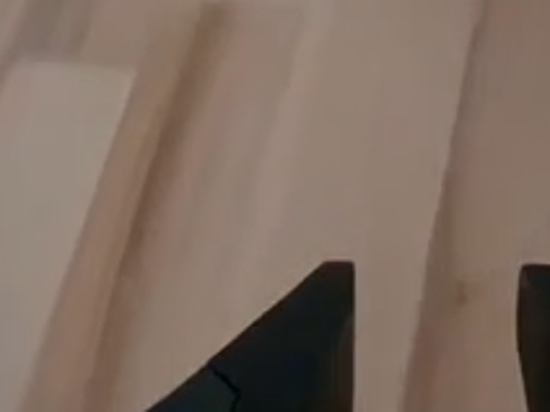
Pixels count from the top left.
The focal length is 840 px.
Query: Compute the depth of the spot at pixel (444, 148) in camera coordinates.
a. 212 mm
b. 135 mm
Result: a.
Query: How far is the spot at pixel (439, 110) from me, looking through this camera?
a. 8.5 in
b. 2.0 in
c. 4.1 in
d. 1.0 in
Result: a.
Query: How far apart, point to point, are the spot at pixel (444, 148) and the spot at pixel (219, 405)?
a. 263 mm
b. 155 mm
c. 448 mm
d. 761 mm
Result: b.
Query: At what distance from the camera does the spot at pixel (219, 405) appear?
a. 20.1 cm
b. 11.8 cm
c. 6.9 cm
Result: c.
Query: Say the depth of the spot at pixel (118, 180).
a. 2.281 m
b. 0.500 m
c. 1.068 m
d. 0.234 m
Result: d.
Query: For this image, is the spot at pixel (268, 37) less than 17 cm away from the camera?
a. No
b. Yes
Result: a.
